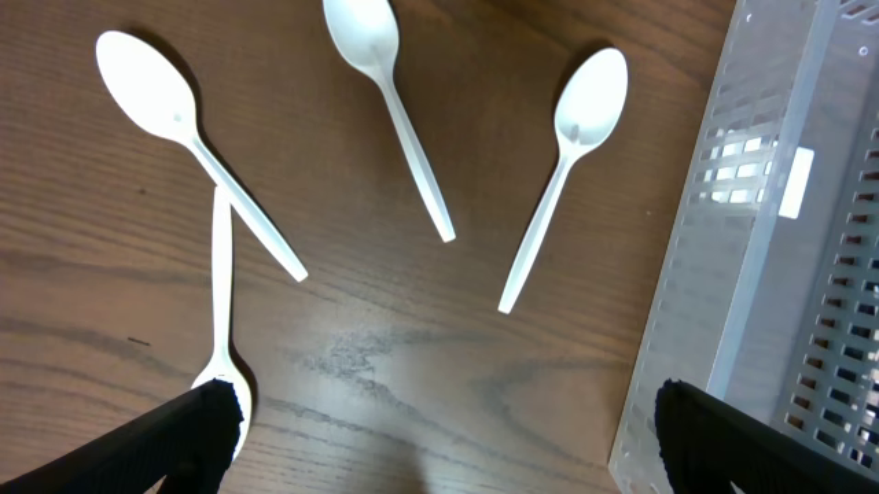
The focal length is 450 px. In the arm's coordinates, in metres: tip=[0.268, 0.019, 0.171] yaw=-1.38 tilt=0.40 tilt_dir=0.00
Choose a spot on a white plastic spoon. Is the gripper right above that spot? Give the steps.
White plastic spoon: at (147, 87)
Where the gripper would land: (418, 282)
Gap right in the picture ≈ -0.153 m
Gap up in the picture ≈ 0.112 m
Picture right, in the arm's axes = (cos(yaw), sin(yaw)) = (cos(-1.38), sin(-1.38)) = (0.190, -0.982)
Picture up, in the arm's axes = (-sin(yaw), cos(yaw)) = (0.982, 0.190)
Move = gap right · picture right + gap up · picture up = -0.153 · (0.190, -0.982) + 0.112 · (0.982, 0.190) = (0.081, 0.172) m
Target = tip + move = (0.268, 0.019) + (0.081, 0.172) = (0.349, 0.191) m
Distance to move = √(0.081² + 0.172²) = 0.190 m
Lined up (within 0.02 m)? 0.190 ≥ 0.02, so no
